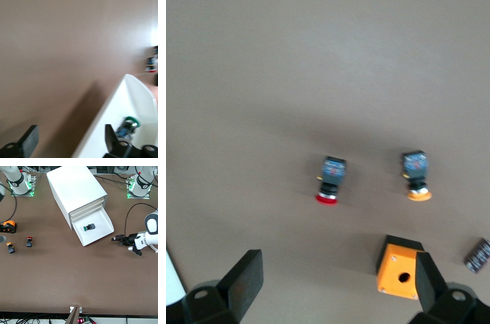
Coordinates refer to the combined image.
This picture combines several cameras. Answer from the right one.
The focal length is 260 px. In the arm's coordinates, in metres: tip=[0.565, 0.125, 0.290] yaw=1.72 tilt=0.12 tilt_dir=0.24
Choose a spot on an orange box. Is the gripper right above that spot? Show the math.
Orange box: at (401, 266)
Spot straight below the gripper: (348, 157)
Offset right in the image ≈ 0.086 m
Offset up in the image ≈ -0.178 m
Image right, in the arm's axes = (cos(yaw), sin(yaw)) = (cos(1.72), sin(1.72)) = (-0.149, 0.989)
Image up, in the arm's axes = (-sin(yaw), cos(yaw)) = (-0.989, -0.149)
Move = offset right × image right + offset up × image up = 0.086 × (-0.149, 0.989) + (-0.178) × (-0.989, -0.149) = (0.163, 0.112) m
New position = tip + move = (0.565, 0.125) + (0.163, 0.112) = (0.728, 0.237) m
Distance to move = √(0.163² + 0.112²) = 0.198 m
Lined up (within 0.02 m)? 0.198 ≥ 0.02, so no
